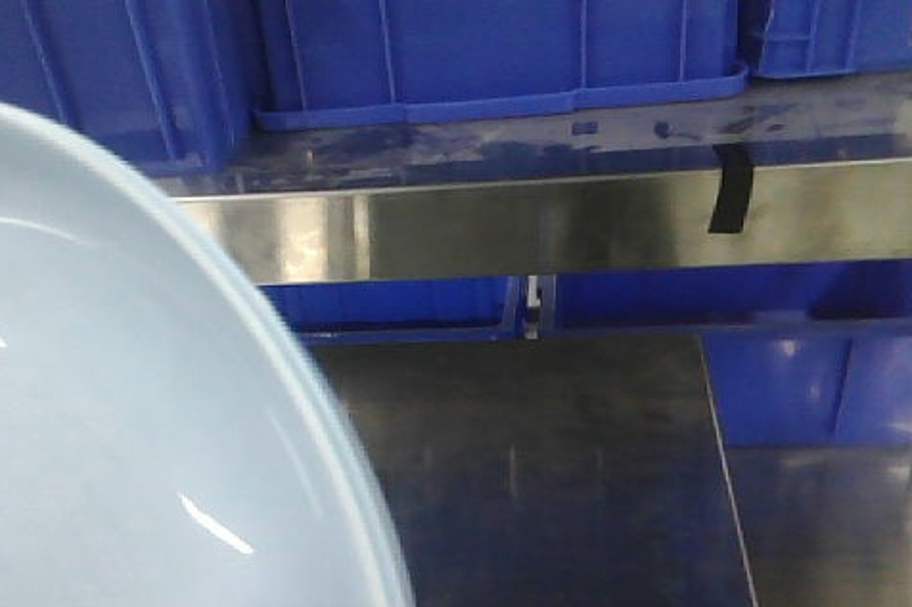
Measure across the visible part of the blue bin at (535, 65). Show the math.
Real size ~ 33.5 cm
Edge pixels: (269, 65), (740, 65)
Size in the image = 740 - 269 = 471 px
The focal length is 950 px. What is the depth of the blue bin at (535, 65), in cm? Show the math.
Depth = focal length * real size / size in the image = 950 * 33.5 / 471 = 67.6 cm
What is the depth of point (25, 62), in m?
0.607
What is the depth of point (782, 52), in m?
0.657
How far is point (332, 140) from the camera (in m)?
0.661
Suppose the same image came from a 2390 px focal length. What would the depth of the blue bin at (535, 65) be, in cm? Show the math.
Depth = focal length * real size / size in the image = 2390 * 33.5 / 471 = 170.0 cm
